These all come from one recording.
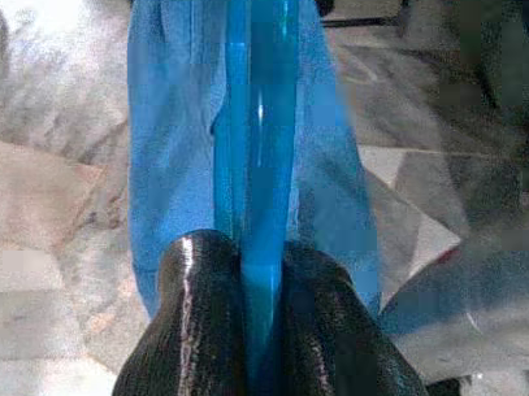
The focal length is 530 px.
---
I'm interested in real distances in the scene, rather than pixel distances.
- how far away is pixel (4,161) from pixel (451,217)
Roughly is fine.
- around 87 centimetres
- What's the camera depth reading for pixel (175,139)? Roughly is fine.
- around 17 centimetres
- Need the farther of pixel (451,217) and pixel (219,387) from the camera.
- pixel (451,217)
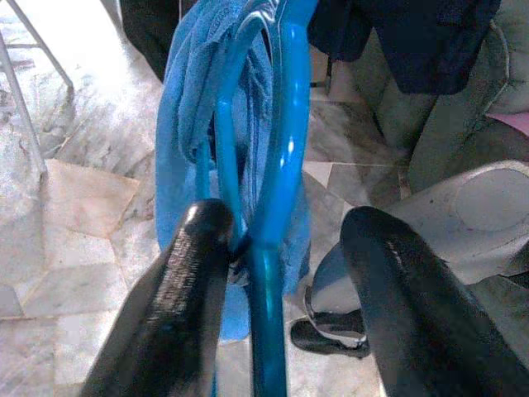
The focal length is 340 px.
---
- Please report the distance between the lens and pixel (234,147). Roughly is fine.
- around 15 centimetres
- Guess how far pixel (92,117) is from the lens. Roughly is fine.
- around 114 centimetres
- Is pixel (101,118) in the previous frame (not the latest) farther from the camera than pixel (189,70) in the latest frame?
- yep
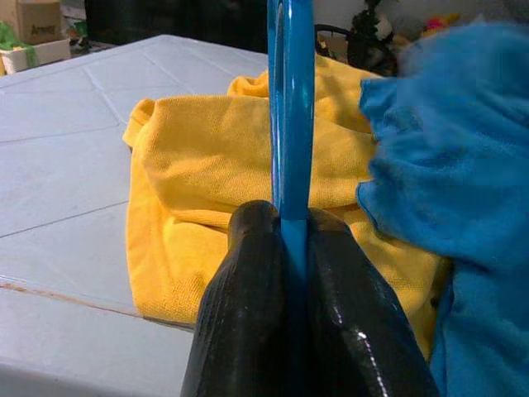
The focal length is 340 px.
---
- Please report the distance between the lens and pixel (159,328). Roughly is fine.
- around 14 centimetres
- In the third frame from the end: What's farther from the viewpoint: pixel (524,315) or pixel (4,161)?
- pixel (4,161)
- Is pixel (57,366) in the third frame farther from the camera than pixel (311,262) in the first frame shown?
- yep
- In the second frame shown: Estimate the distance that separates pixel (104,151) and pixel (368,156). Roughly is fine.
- around 86 centimetres
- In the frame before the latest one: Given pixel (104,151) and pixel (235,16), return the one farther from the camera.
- pixel (104,151)
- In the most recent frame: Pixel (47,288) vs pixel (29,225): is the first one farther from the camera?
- nope
